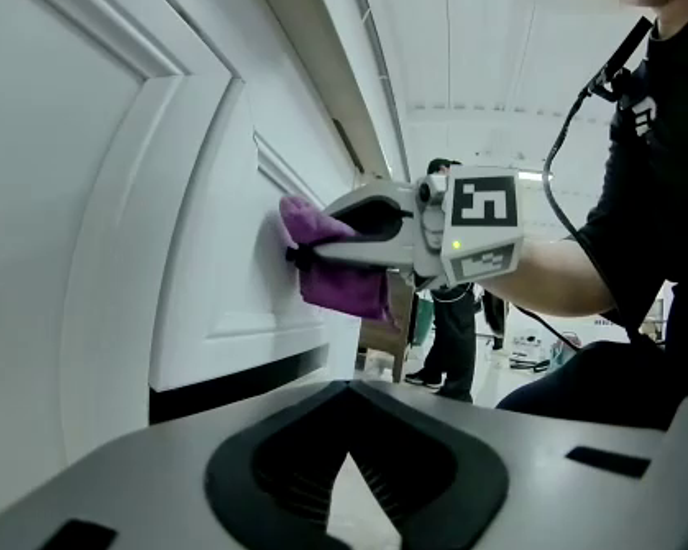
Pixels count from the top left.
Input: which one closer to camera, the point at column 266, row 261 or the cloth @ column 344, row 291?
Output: the point at column 266, row 261
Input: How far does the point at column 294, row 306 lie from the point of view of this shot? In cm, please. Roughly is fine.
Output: approximately 28 cm
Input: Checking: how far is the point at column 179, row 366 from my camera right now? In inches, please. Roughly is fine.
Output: approximately 5 in
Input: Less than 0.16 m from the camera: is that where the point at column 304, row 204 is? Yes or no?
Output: no
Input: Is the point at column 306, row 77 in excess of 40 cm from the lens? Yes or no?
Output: no
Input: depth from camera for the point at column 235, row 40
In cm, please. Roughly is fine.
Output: approximately 13 cm
